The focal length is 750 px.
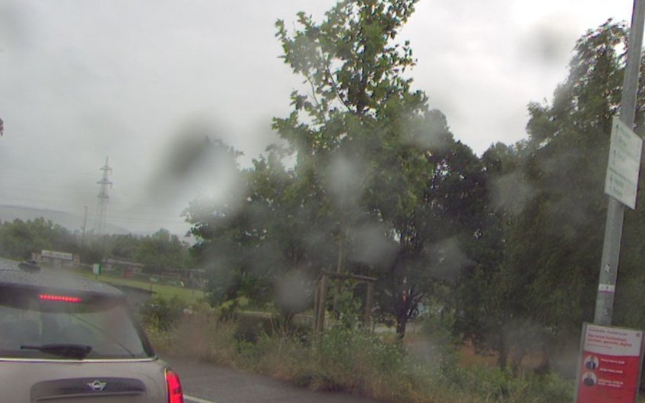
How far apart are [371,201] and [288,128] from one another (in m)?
1.77

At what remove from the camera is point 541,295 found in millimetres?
32279

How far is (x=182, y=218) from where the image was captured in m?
44.7

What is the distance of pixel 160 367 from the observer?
13.7 ft

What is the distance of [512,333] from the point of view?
3443 centimetres

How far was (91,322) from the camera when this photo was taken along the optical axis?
3925 millimetres

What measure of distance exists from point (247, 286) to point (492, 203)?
46.7ft

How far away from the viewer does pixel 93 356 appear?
148 inches

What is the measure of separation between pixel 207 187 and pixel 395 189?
119ft

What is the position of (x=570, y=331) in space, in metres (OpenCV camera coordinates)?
(11.04, 5.51, 32.18)

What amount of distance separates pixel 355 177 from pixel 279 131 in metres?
1.99

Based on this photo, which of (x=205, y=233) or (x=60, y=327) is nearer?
(x=60, y=327)

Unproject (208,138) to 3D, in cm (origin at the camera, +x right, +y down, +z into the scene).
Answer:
(-660, -347, 4549)

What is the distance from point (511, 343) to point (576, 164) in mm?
8570

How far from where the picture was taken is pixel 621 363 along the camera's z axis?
25.0 feet

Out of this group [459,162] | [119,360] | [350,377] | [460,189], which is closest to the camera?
[119,360]

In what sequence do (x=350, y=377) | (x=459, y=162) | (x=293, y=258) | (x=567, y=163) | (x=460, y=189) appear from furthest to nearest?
(x=293, y=258) > (x=459, y=162) > (x=460, y=189) > (x=567, y=163) > (x=350, y=377)

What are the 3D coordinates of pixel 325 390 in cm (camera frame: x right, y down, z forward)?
(4, 230, 933)

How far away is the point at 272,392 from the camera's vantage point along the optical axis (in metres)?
8.94

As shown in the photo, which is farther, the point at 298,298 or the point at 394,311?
the point at 298,298

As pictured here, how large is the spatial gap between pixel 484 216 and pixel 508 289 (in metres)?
5.42

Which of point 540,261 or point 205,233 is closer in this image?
point 540,261

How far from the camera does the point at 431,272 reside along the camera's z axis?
38.9 meters
